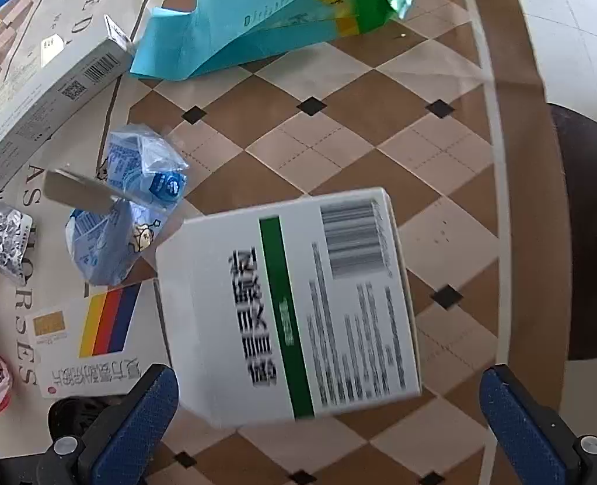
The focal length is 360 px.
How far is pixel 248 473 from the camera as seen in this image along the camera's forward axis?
0.206 m

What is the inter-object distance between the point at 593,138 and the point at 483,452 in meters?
0.623

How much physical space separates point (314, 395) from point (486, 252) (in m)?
0.146

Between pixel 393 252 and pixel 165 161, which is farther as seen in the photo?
pixel 165 161

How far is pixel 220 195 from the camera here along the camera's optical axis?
0.766 ft

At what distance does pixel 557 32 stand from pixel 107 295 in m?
1.564

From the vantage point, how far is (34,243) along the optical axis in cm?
25.5

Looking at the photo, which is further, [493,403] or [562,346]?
[562,346]

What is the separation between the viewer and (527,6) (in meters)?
0.960

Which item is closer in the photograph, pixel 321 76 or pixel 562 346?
pixel 562 346

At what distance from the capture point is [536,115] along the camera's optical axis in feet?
0.664

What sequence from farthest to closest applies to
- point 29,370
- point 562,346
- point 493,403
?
point 29,370 → point 562,346 → point 493,403

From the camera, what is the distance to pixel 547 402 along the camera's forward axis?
0.582 feet

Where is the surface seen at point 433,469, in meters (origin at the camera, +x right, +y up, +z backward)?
(0.086, -0.148, -0.188)

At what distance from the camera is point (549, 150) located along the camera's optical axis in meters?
0.198

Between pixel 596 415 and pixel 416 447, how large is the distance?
112.4 centimetres

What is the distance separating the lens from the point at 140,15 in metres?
0.275

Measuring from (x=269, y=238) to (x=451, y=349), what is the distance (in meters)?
0.141

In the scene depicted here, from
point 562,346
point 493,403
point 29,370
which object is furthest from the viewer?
point 29,370

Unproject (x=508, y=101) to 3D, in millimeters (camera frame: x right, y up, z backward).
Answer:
(145, 102, -208)

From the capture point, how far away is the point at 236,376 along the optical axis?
0.120 m

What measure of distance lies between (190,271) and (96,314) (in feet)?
0.504

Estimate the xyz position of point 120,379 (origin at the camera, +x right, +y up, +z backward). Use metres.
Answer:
(-0.128, -0.094, -0.219)
